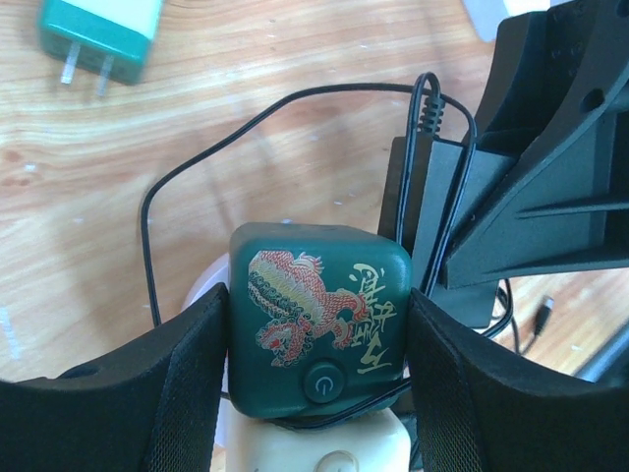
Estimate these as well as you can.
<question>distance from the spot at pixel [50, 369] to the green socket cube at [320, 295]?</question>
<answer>roughly 13.1 cm</answer>
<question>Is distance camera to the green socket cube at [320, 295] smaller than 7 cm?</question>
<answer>no</answer>
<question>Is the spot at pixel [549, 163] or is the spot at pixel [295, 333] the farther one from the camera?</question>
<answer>the spot at pixel [549, 163]</answer>
